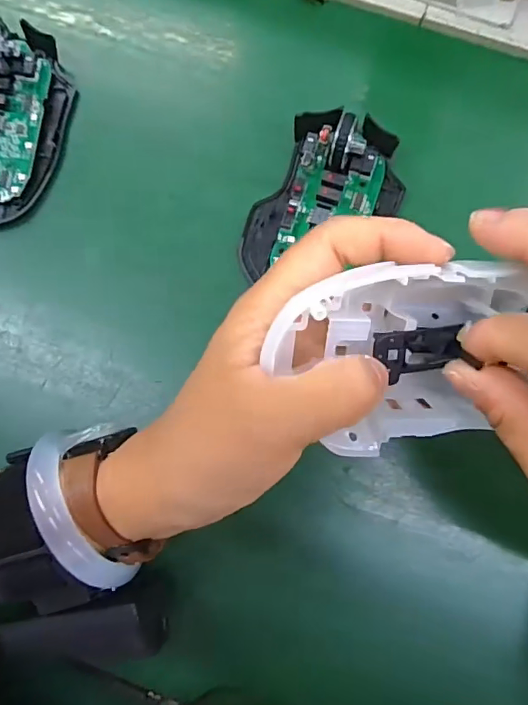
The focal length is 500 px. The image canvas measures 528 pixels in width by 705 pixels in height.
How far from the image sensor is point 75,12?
311 mm

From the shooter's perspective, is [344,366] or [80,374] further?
[80,374]

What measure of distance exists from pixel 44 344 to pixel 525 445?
0.240 metres

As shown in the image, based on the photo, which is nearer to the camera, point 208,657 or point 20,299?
point 208,657

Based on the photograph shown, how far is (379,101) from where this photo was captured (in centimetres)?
31.6

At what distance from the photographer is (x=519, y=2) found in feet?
0.997

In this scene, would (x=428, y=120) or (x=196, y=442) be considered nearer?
(x=196, y=442)

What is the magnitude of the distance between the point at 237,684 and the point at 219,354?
189 millimetres

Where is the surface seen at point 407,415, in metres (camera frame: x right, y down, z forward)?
(0.054, 0.024, 0.186)

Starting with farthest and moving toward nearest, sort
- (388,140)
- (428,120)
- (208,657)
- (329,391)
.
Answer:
(428,120), (388,140), (208,657), (329,391)

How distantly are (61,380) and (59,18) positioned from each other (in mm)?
212

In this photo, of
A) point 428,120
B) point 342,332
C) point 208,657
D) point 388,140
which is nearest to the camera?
point 342,332

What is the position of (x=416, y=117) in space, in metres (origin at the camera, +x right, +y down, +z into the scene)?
(0.095, -0.144, 0.325)

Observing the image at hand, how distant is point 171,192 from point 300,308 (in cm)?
17.3

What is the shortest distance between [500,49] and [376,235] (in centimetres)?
21.3

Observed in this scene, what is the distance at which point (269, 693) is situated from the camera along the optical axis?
9.71 inches

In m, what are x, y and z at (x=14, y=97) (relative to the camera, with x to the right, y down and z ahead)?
(-0.141, -0.142, 0.295)

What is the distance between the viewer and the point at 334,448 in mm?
177

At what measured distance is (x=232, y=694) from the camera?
0.243m

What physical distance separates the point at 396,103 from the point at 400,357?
0.212 m

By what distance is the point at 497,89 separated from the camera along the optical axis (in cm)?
31.3

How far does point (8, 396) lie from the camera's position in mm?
269

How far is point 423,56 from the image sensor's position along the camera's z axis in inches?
12.19
